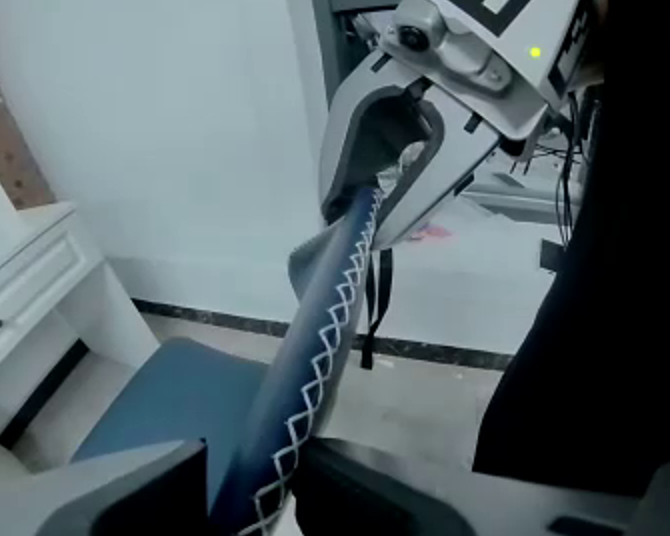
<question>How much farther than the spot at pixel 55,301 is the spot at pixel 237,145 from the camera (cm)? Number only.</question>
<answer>23.8</answer>
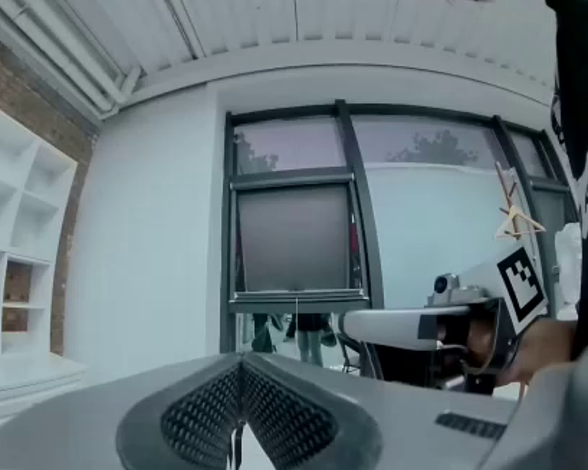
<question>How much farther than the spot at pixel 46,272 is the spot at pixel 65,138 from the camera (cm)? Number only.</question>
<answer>31.2</answer>
